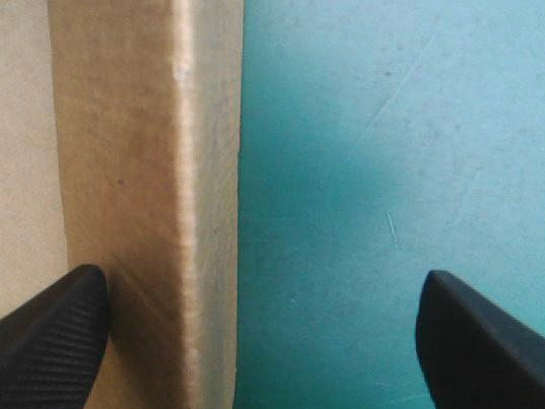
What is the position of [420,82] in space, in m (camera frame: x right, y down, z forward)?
(0.052, -0.043, 0.176)

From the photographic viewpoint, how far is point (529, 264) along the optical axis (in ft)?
0.63

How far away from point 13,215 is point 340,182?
124 millimetres

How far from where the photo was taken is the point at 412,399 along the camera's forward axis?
8.19 inches

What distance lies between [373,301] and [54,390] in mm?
130

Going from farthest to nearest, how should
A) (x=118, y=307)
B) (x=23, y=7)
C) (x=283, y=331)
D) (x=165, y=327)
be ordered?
(x=283, y=331) → (x=23, y=7) → (x=118, y=307) → (x=165, y=327)

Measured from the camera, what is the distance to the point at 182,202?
3.55 inches

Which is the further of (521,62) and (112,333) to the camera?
(521,62)

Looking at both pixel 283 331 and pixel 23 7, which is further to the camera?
pixel 283 331

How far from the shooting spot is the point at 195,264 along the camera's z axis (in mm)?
95

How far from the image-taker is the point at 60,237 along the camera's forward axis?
19.2 cm

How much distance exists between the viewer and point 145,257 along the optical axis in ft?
0.35

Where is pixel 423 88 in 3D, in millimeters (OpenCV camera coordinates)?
(53, -41, 176)

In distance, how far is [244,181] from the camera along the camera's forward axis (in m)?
0.19

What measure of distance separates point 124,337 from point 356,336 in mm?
105

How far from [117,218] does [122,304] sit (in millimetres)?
22

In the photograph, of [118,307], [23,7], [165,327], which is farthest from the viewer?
[23,7]

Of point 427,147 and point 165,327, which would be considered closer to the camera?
point 165,327

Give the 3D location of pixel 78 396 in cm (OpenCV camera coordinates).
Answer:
(-4.0, 4.0, 10.7)

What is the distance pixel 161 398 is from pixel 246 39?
0.12 metres

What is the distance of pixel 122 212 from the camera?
0.373 feet

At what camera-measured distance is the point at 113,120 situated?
0.11 metres

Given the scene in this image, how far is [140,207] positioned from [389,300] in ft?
0.41
